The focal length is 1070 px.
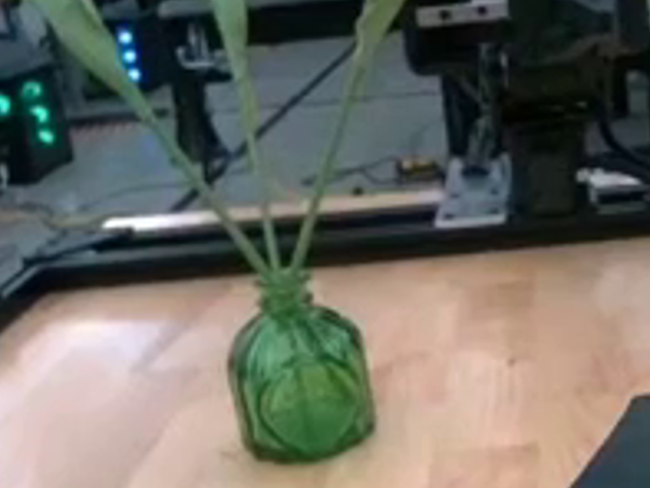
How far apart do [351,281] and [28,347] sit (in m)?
0.20

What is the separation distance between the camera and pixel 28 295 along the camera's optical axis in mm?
810

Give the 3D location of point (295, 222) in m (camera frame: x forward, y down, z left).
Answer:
(0.835, -0.016, 0.018)

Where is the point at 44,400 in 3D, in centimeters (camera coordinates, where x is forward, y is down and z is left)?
(63.9, 8.7, 14.8)

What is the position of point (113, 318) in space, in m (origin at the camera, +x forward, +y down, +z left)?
(0.754, 0.050, 0.132)

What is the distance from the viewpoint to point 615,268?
0.69 metres

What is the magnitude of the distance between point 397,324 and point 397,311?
25 mm

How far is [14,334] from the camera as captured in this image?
2.483 feet

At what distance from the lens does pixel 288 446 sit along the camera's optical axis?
0.52 meters

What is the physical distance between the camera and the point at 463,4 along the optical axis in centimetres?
58.1

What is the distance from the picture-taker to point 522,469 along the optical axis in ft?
1.54

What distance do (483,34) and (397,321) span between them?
0.18 meters

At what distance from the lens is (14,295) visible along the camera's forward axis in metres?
0.80

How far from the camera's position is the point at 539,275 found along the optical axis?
2.283 feet

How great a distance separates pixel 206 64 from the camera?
1510 mm

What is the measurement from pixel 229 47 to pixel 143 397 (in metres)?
0.20
